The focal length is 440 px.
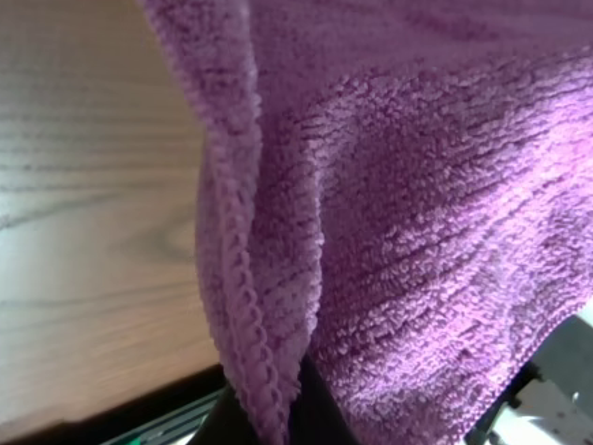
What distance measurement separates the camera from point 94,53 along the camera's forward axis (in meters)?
0.17

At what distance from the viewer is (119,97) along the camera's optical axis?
185 millimetres

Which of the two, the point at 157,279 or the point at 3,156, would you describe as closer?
the point at 3,156

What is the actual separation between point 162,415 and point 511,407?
1.072 ft

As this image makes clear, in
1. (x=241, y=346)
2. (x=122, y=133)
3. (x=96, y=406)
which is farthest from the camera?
(x=96, y=406)

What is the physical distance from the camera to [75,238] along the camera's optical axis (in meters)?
0.22

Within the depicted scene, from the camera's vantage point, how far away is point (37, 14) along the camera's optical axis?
0.15 m

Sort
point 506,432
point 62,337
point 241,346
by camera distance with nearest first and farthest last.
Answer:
point 241,346
point 62,337
point 506,432

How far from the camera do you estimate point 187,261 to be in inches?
11.00

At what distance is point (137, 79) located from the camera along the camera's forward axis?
0.18 meters

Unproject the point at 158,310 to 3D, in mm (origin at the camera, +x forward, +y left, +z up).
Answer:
(292, 92, -59)

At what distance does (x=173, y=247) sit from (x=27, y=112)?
0.12 meters

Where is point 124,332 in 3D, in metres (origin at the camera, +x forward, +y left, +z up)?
(0.283, 0.112, -0.071)

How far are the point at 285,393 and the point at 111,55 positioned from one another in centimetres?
15.6

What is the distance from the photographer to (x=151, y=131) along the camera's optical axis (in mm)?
205

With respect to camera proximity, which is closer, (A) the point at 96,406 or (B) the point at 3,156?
(B) the point at 3,156

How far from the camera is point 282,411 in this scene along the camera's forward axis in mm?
69

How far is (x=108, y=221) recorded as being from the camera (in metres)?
0.22

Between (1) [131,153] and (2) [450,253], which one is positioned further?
(1) [131,153]

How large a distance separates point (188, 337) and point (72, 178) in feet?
0.58

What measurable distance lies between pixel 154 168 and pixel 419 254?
0.447ft

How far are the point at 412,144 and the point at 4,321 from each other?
0.21 m

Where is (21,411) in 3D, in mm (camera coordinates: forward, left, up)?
(268, 172, -118)
